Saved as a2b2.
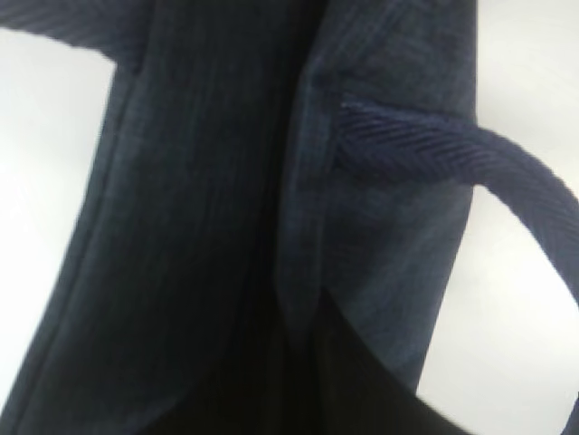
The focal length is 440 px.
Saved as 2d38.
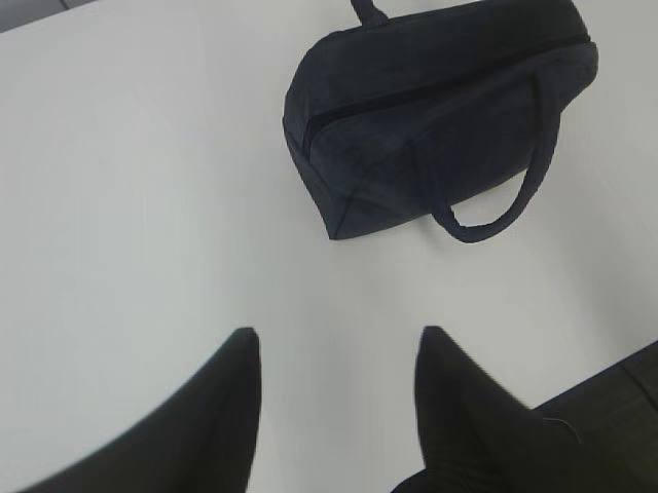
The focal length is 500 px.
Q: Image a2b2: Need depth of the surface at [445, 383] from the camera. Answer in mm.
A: 265
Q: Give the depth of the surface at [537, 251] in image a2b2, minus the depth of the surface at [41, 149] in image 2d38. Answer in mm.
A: -256
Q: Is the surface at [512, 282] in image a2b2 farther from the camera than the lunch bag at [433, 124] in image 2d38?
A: No.
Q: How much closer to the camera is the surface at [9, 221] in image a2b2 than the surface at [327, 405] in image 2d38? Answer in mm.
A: 159
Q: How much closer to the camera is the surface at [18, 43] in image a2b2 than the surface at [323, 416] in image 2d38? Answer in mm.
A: 180
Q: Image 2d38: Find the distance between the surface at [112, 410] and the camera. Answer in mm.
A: 446
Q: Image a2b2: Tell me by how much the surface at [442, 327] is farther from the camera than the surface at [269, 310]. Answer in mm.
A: 157
